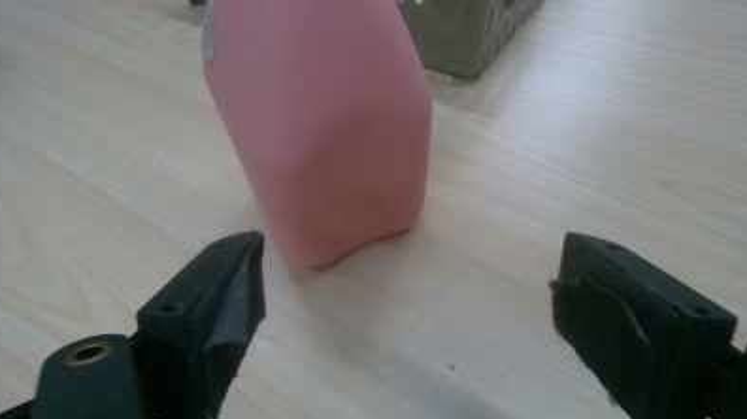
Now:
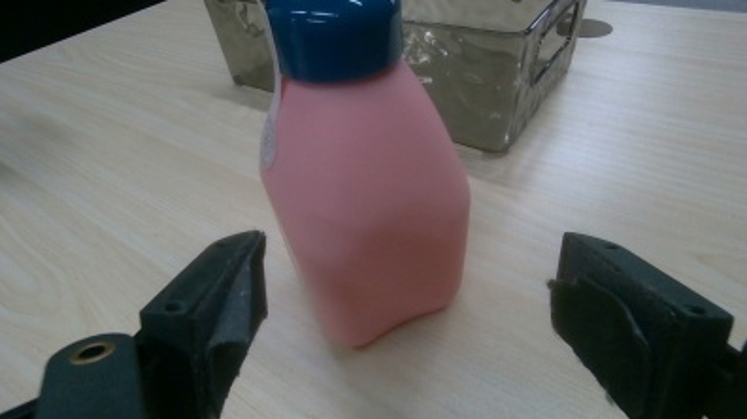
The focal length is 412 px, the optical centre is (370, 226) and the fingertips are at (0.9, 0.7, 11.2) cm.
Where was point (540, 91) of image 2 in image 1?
[515, 15]
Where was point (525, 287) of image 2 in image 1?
[489, 211]
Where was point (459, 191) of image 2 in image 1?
[419, 99]
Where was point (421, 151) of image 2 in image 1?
[377, 49]
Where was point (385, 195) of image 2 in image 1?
[338, 95]
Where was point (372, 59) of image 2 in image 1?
out of view
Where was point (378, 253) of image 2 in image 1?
[332, 162]
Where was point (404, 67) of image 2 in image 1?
out of view
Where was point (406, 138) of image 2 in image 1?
[360, 32]
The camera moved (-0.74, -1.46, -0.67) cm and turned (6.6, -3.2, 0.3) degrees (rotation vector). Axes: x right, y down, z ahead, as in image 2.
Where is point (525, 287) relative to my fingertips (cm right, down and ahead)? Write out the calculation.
Match in image 1: (489, 211)
Lens distortion: small
With the camera's turn undone = (489, 211) rotated by (-6.6, 3.2, -0.3) degrees = (515, 258)
Parallax in y = 258 - 287 = -29 px
Pixels from centre = 258 - 226 = 32 px
Depth = (focal length * move down - pixels from centre * move ahead) / parallax = (412 * (-1.46) - 32 * (-0.67)) / (-29) = (-601.52 - (-21.44)) / (-29) = -580.08 / (-29) = 20.0 cm
Right of the camera = (x - centre x) * depth / focal length = (525 - 370) * 20.0 / 412 = 7.5 cm
Down from the camera = (y - centre y) * depth / focal length = (287 - 226) * 20.0 / 412 = 3.0 cm
From the fingertips = (right, down, depth) - fingertips = (7.5, 3.0, 20.0) - (0.9, 0.7, 11.2) = (6.6, 2.3, 8.8) cm
Between the fingers? no
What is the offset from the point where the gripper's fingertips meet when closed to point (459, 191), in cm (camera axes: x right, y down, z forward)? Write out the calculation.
Match in image 1: (419, 99)
Lens distortion: small
With the camera's turn undone = (419, 99) rotated by (-6.6, 3.2, -0.3) degrees = (440, 148)
Parallax in y = 148 - 191 = -43 px
Pixels from centre = 148 - 226 = -78 px
Depth = (focal length * move down - pixels from centre * move ahead) / parallax = (412 * (-1.46) - (-78) * (-0.67)) / (-43) = (-601.52 - 52.26) / (-43) = -653.78 / (-43) = 15.2 cm
Right of the camera = (x - centre x) * depth / focal length = (459 - 370) * 15.2 / 412 = 3.3 cm
Down from the camera = (y - centre y) * depth / focal length = (191 - 226) * 15.2 / 412 = -1.3 cm
From the fingertips = (right, down, depth) - fingertips = (3.3, -1.3, 15.2) - (0.9, 0.7, 11.2) = (2.4, -2.0, 4.0) cm
Between the fingers? no
